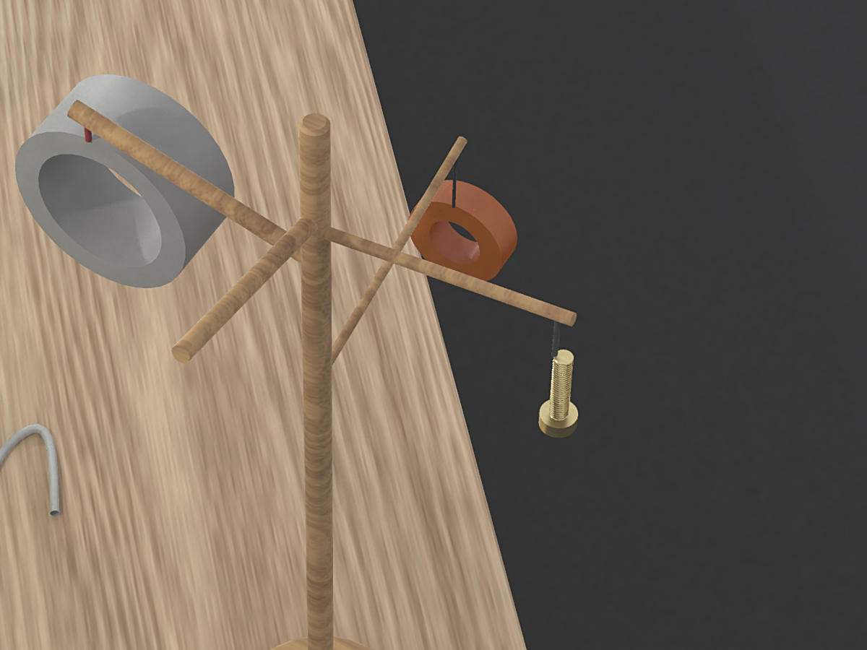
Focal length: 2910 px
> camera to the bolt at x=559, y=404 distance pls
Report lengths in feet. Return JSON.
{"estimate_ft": 4.7}
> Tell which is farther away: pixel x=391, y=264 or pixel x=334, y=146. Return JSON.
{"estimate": "pixel x=334, y=146"}
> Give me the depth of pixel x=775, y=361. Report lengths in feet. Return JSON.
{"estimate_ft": 9.7}
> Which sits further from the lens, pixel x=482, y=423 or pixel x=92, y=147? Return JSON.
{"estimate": "pixel x=482, y=423"}
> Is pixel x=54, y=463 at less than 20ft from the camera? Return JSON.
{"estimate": true}
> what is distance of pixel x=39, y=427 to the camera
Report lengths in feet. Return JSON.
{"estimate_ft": 6.2}
